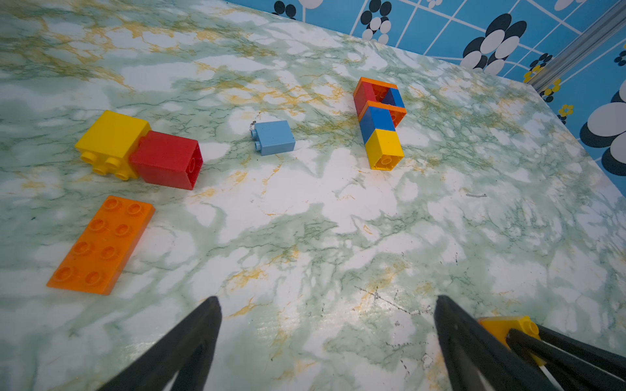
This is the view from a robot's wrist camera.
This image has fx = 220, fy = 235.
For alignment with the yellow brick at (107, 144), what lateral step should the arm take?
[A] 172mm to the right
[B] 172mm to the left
B
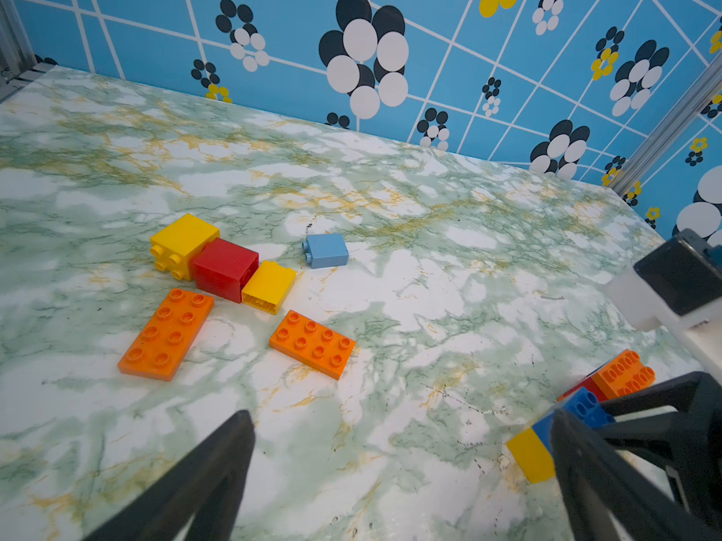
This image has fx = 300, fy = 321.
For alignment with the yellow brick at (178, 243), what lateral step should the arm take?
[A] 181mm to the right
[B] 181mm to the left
B
